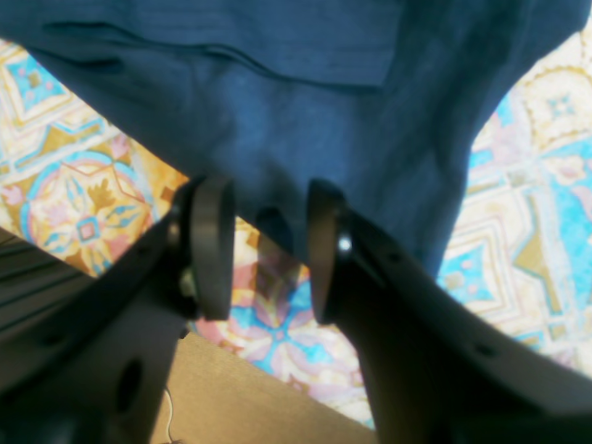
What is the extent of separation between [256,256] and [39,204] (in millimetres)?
132

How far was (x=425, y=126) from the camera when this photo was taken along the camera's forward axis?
0.527ft

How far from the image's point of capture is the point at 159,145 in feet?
0.562

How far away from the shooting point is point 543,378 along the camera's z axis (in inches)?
2.01

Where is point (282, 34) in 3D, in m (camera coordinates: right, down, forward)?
(-0.007, -0.091, 0.163)

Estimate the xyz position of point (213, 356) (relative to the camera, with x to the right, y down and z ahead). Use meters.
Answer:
(-0.248, 0.403, 0.991)

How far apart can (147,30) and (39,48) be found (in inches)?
2.56

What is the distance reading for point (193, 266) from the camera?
8.5 centimetres

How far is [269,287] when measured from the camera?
17.8 cm

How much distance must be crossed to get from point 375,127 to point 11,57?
0.207 meters

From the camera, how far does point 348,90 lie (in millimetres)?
164

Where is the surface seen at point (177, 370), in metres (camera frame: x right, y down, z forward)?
(-0.368, 0.459, 1.009)

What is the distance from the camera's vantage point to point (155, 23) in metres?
0.166

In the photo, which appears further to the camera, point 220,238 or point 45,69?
point 45,69

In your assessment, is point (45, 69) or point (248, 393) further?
point (248, 393)

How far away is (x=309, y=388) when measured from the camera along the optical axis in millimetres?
182

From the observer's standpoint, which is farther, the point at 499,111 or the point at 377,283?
the point at 499,111

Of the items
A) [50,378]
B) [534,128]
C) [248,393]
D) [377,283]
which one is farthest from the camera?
[248,393]

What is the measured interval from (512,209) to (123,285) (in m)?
0.166

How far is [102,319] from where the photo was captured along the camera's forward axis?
59 millimetres

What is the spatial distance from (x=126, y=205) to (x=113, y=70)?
7.1 centimetres

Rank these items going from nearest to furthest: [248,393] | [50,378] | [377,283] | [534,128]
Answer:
[50,378], [377,283], [534,128], [248,393]

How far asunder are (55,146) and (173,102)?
0.078m
